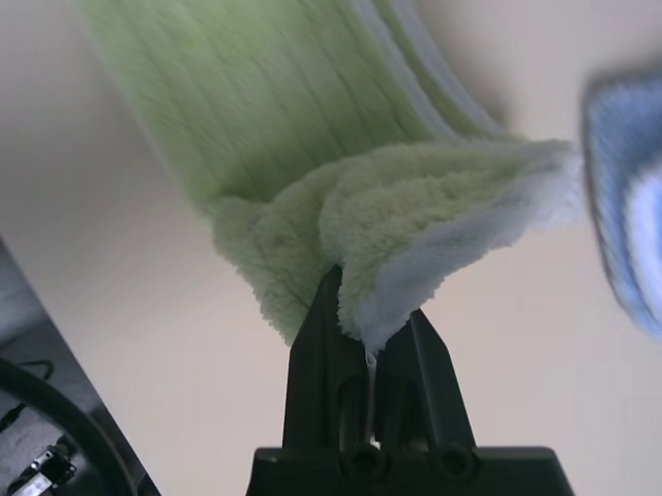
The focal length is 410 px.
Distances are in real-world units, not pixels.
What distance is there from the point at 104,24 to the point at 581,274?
24.0 centimetres

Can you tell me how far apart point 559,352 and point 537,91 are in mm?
120

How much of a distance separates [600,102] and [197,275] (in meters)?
0.19

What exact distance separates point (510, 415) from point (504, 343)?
1.61 inches

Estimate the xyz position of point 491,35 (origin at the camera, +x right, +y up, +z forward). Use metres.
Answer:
(0.068, 0.087, 0.164)

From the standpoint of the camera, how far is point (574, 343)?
0.626ft

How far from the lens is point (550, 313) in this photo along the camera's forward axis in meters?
0.19

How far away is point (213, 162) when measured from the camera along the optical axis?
0.19m

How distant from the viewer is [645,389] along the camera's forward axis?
0.20 metres

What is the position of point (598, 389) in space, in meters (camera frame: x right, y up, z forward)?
(0.134, -0.069, 0.197)

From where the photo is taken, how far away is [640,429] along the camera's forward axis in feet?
0.67

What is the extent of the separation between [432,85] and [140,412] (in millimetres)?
220

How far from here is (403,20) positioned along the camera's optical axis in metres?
0.16

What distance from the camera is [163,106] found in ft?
0.60

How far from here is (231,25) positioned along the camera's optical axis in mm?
173

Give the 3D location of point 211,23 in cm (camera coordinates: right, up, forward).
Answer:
(-4.8, 9.7, 17.3)

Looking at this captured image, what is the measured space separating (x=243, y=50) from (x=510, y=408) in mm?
211

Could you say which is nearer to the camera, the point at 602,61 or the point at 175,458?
the point at 602,61

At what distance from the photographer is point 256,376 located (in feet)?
0.69
